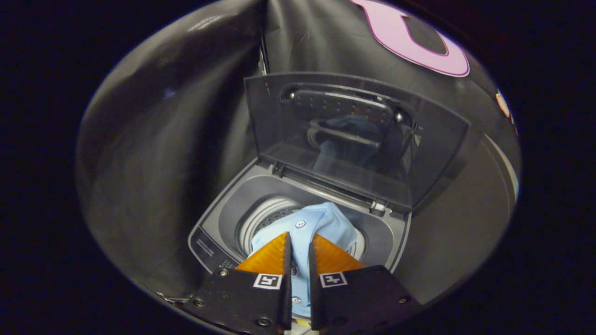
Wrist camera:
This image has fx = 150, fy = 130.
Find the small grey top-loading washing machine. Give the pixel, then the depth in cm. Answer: (396,242), 18 cm
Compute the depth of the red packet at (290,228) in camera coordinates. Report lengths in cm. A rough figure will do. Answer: not visible
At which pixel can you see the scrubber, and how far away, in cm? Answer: not in view
